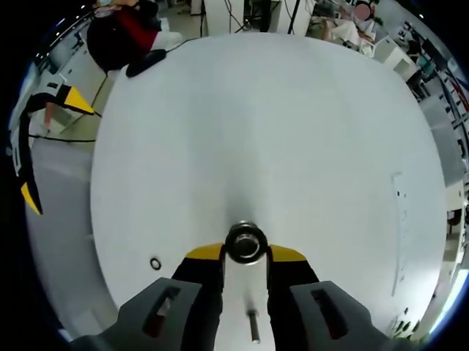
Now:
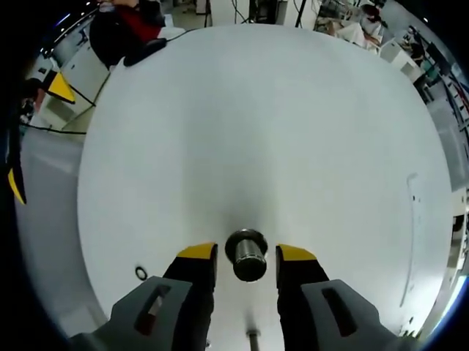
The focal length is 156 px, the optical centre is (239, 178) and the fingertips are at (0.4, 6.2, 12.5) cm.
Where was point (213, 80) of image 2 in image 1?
[211, 91]
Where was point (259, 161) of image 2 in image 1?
[252, 167]
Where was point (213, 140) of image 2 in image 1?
[212, 147]
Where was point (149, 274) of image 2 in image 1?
[163, 264]
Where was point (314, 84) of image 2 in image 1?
[302, 91]
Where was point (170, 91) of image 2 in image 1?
[173, 102]
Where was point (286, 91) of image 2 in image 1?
[276, 99]
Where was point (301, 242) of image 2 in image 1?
[291, 241]
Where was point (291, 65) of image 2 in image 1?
[282, 72]
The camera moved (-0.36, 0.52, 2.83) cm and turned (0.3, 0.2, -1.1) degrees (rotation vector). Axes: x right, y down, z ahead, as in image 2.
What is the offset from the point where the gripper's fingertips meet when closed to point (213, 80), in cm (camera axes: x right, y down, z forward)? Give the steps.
Same point in image 1: (211, 91)
Lens distortion: too large to triangulate
Depth by eye ≈ 18.3 cm
Right of the camera ≈ -3.6 cm
Down from the camera ≈ -13.6 cm
Offset = (right, down, depth) − fingertips = (-3.6, -13.6, 18.3) − (0.4, 6.2, 12.5) = (-4.0, -19.8, 5.8) cm
Between the fingers? no
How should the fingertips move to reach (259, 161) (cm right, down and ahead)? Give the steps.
Same point in image 1: (252, 167)
Lens distortion: small
With the camera's turn undone = (252, 167) rotated by (-0.3, -0.2, 1.1) degrees = (252, 168)
Parallax in x = 252 − 259 = -7 px, too small to triangulate
Depth by eye ≈ 15.6 cm
Right of the camera = (x − centre x) × depth / focal length = (259 − 239) × 15.6 / 156 = 2.0 cm
Down from the camera = (y − centre y) × depth / focal length = (161 − 178) × 15.6 / 156 = -1.7 cm
Offset = (right, down, depth) − fingertips = (2.0, -1.7, 15.6) − (0.4, 6.2, 12.5) = (1.6, -7.9, 3.1) cm
Between the fingers? no
